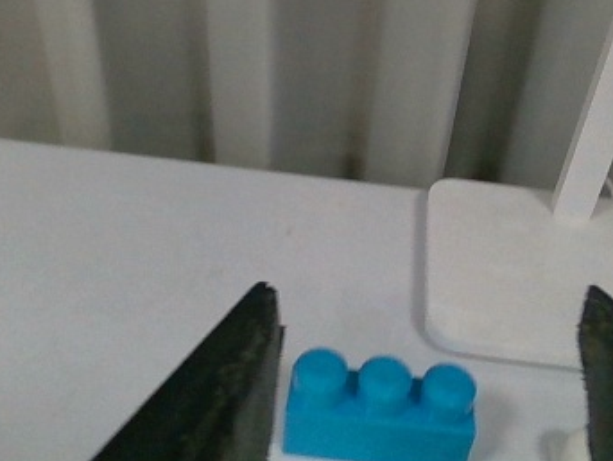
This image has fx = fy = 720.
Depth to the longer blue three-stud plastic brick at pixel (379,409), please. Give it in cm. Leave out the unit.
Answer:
35.7
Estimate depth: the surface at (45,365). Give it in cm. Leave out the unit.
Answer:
43.8
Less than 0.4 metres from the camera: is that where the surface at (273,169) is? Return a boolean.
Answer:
False
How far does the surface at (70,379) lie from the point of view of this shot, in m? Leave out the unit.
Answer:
0.432
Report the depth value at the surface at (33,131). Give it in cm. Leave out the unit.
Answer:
68.9
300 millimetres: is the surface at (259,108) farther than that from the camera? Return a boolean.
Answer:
True
